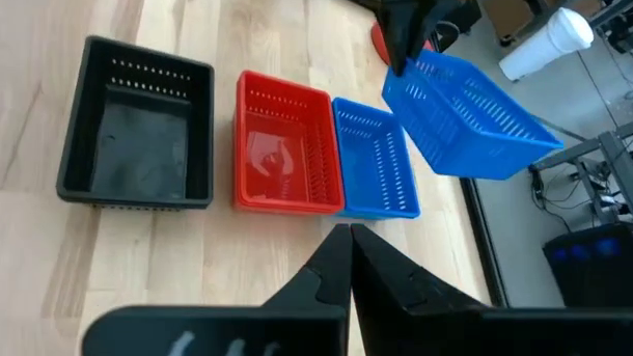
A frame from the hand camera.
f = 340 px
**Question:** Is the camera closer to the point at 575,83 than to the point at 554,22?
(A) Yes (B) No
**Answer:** (B) No

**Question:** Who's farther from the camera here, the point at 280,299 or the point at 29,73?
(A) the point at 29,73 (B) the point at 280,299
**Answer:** (A) the point at 29,73

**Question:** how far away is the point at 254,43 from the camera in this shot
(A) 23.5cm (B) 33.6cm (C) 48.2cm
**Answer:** (C) 48.2cm

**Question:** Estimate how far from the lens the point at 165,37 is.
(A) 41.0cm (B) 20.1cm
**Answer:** (A) 41.0cm

